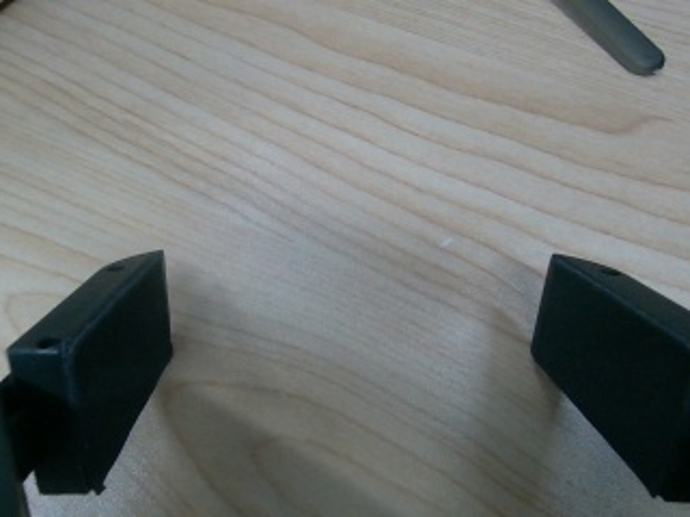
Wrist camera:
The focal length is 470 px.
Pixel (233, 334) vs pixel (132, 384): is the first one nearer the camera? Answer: no
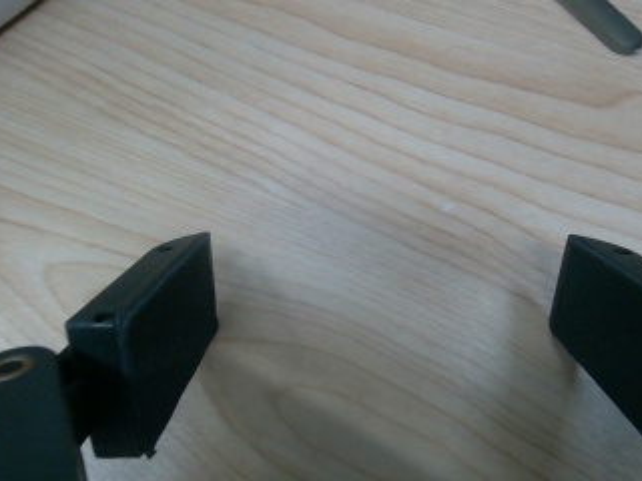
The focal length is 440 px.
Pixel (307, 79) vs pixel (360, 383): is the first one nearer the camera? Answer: no
